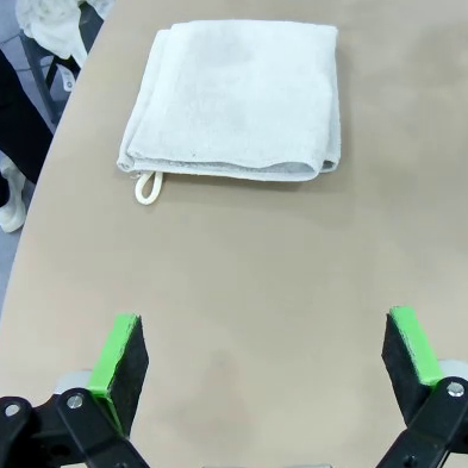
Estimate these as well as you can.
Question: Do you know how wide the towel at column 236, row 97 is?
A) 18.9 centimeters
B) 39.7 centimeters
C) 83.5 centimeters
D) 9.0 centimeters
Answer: A

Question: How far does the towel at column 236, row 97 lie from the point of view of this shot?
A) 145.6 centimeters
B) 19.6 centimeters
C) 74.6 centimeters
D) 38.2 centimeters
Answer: D

